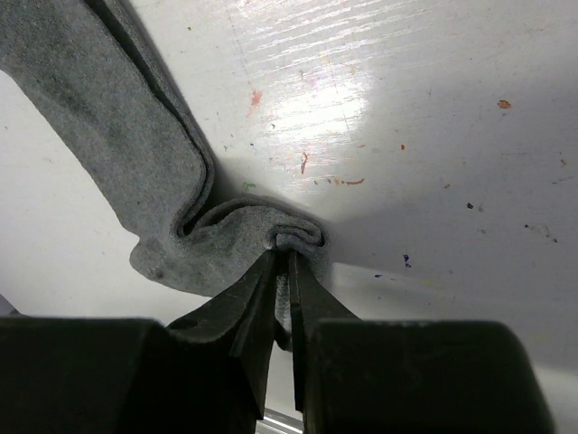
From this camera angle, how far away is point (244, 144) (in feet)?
0.433

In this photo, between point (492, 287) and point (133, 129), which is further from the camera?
point (133, 129)

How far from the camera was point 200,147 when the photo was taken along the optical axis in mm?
141

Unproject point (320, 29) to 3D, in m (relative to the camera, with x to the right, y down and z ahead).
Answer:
(0.006, -0.050, 0.095)

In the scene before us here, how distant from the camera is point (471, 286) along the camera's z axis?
0.124m

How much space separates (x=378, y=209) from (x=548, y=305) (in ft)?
0.207

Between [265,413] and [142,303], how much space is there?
0.142 metres

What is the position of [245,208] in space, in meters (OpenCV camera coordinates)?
(-0.021, -0.003, 0.147)

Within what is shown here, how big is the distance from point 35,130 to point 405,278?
0.681 ft

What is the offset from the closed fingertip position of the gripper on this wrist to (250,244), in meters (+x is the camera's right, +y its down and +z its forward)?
(-0.015, -0.005, 0.008)

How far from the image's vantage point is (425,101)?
0.094 metres

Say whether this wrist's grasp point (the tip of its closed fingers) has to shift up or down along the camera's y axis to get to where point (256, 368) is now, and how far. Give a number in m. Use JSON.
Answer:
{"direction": "down", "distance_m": 0.024}

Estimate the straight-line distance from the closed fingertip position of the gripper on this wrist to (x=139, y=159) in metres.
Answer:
0.079

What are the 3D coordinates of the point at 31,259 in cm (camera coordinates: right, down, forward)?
(-26.7, 4.4, 35.3)

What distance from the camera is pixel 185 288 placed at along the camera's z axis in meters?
0.197

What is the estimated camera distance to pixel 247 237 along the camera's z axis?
0.511 ft

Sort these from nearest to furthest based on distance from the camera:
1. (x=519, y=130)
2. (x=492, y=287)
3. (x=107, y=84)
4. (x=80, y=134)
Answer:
(x=519, y=130), (x=492, y=287), (x=107, y=84), (x=80, y=134)

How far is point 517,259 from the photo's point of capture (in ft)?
0.360

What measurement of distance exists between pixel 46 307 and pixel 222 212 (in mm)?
440

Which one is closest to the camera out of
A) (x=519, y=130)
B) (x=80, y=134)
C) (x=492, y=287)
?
(x=519, y=130)

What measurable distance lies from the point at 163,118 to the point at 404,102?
0.302 ft

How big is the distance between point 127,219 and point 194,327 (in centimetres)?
14.1

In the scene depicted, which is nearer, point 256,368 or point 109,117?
point 256,368

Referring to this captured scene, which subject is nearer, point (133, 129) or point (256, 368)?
point (256, 368)

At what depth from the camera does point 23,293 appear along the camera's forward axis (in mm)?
467

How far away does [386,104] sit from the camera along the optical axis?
0.099 meters

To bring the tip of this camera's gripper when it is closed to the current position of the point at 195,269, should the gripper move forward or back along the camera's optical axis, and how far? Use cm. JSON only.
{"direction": "forward", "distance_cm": 3.3}
